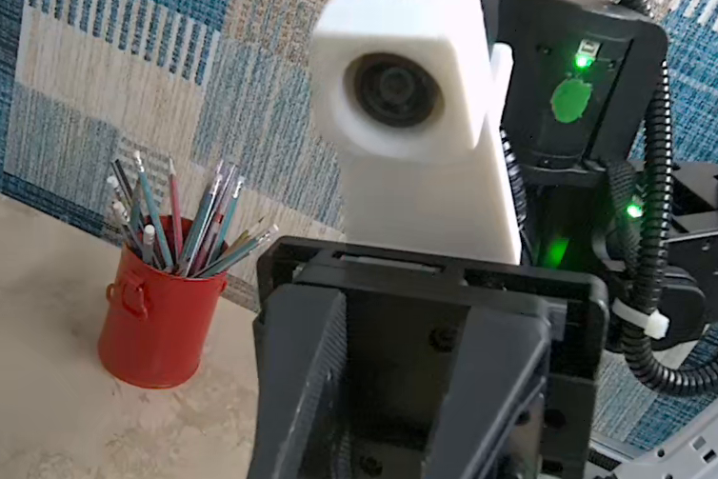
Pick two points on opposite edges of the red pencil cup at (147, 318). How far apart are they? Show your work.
Real size ≈ 8.4 cm
Edge pixels: (109, 306), (205, 338)
Apparent size = √((205 - 109)² + (338 - 306)²) = 101 px
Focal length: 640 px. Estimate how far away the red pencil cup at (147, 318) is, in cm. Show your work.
Depth = focal length × real size / apparent size = 640 × 8.4 / 101 = 53.2 cm
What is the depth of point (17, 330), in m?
0.565
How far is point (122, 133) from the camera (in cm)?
73.7
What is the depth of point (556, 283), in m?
0.177
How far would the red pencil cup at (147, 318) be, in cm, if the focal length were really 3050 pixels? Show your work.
Depth = focal length × real size / apparent size = 3050 × 8.4 / 101 = 253.7 cm
